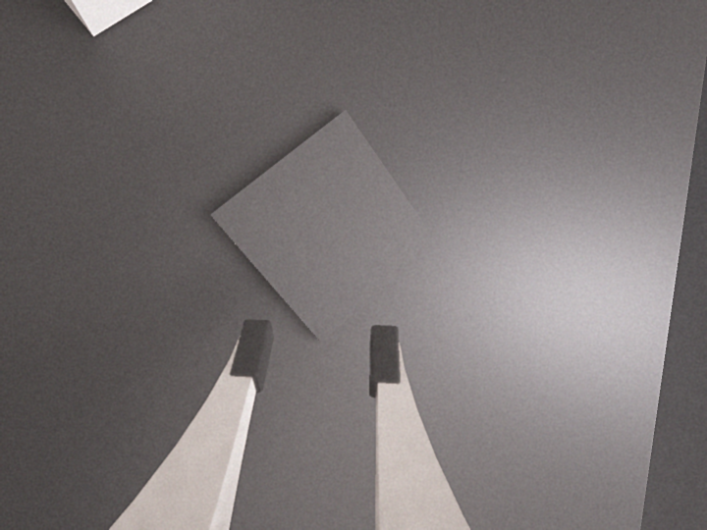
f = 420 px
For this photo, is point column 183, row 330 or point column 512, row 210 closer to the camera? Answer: point column 183, row 330
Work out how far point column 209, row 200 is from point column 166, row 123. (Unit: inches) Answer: approximately 1 in
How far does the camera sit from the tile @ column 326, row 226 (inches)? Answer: approximately 6 in
